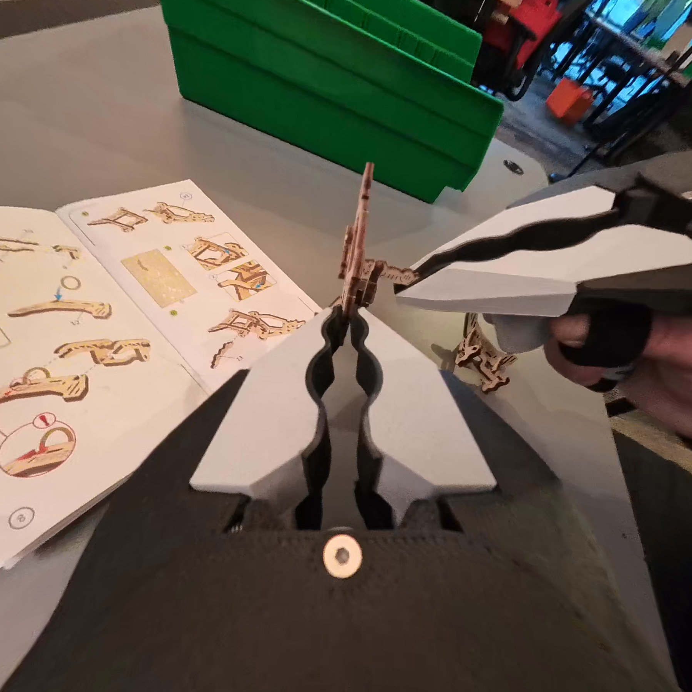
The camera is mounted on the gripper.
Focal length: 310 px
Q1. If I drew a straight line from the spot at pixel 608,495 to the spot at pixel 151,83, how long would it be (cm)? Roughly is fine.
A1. Roughly 50 cm

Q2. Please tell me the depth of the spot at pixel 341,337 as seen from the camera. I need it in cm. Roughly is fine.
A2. Roughly 13 cm

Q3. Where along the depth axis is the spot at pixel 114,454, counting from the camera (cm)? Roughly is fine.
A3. Roughly 12 cm

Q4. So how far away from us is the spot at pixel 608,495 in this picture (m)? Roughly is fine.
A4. Roughly 0.21 m

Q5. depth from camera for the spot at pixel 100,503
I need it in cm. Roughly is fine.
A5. Roughly 13 cm

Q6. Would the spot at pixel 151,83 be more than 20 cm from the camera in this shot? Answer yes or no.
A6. Yes

